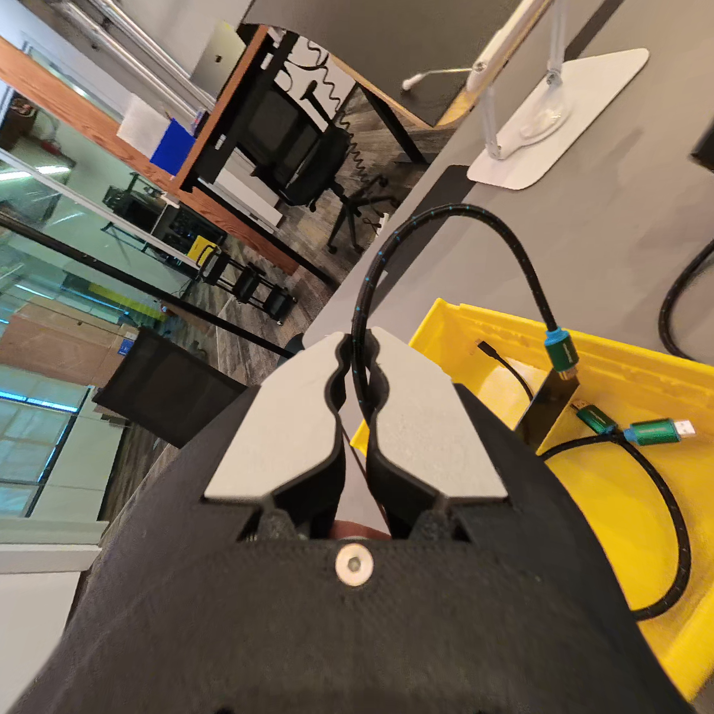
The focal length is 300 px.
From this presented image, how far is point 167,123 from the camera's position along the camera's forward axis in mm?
1267

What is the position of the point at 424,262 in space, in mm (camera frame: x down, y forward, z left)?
(-181, 572, -129)

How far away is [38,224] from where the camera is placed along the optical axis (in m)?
3.840

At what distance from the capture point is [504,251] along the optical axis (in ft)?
1.482

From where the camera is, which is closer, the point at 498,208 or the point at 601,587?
the point at 601,587

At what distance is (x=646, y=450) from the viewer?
0.854 ft

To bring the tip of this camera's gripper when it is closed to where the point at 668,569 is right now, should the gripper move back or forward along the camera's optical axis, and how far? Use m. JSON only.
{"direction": "forward", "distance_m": 0.085}

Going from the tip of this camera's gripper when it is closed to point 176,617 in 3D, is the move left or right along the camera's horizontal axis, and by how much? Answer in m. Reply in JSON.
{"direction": "left", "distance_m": 0.026}

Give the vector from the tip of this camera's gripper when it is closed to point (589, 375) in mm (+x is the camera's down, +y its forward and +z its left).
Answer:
(28, 136, -216)

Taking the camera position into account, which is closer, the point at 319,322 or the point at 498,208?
the point at 498,208

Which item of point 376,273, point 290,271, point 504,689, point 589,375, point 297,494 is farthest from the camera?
point 290,271

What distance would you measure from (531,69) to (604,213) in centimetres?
42.6

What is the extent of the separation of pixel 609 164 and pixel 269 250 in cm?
265.7

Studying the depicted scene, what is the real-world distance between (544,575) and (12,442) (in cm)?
636.0

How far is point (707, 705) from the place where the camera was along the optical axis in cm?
19.7

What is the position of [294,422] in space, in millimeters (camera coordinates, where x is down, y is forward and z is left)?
(18, 80, 17)

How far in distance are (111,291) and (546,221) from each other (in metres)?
6.175

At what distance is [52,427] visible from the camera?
4.643m

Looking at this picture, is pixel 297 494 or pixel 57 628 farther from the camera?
pixel 57 628

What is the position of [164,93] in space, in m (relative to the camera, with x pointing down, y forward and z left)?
(-2.771, 3.146, 2.017)

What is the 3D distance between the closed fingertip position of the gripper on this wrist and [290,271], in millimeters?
2895

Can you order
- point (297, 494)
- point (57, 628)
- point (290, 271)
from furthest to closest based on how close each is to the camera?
point (57, 628) > point (290, 271) > point (297, 494)

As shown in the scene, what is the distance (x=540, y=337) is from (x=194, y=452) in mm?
301

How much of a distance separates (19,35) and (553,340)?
4379 millimetres

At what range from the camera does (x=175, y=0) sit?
297.1 cm

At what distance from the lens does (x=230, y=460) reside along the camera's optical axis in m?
0.071

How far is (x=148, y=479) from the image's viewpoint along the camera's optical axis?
11.520 ft
